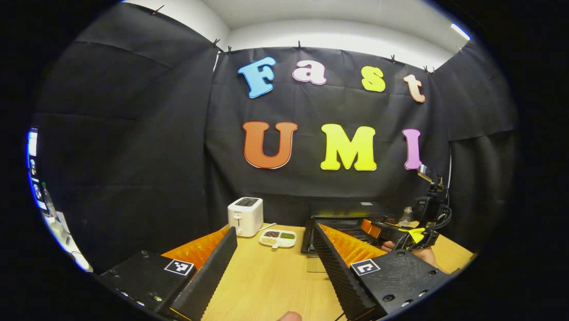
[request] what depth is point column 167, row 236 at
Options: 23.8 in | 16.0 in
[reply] 23.8 in
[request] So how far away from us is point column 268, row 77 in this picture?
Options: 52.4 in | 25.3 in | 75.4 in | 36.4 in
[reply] 36.4 in
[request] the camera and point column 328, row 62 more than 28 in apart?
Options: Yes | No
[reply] Yes
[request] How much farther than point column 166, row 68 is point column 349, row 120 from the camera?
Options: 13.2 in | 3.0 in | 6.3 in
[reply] 13.2 in
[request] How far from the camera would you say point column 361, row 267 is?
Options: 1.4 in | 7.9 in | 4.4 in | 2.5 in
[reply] 2.5 in
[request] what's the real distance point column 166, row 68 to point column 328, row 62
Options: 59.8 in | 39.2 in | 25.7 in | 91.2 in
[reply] 39.2 in
